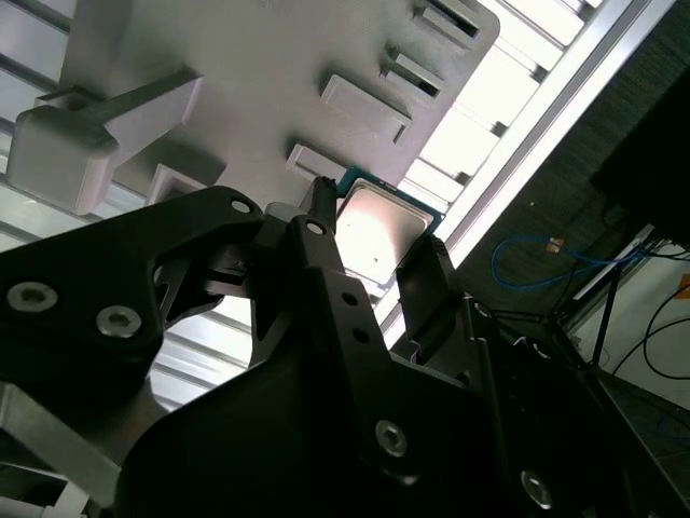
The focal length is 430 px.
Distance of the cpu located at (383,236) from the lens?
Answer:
The cpu located at (383,236) sits about 5.9 inches away.
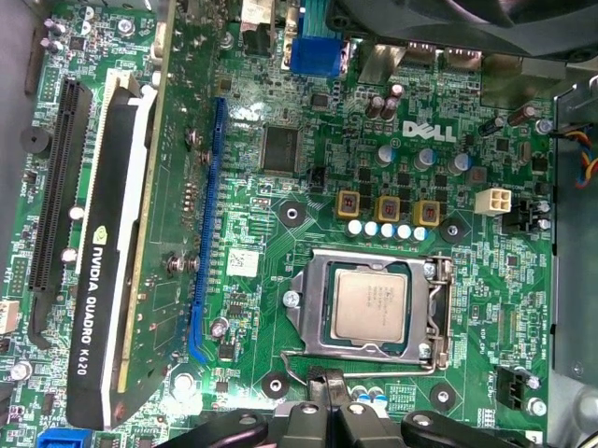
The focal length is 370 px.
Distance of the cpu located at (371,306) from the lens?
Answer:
The cpu located at (371,306) sits about 6.3 inches away.
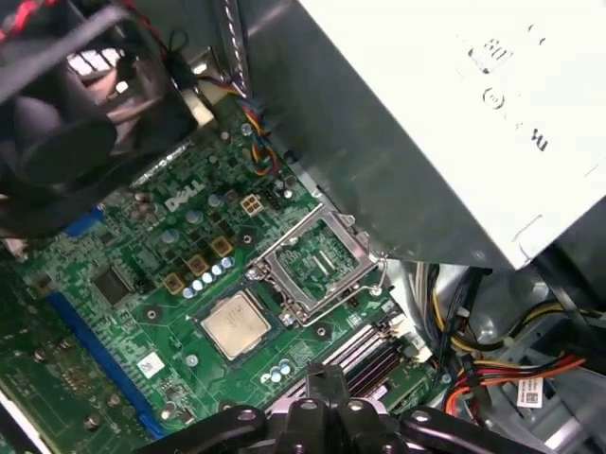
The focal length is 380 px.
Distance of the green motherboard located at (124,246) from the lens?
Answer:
The green motherboard located at (124,246) sits about 9.2 inches away.
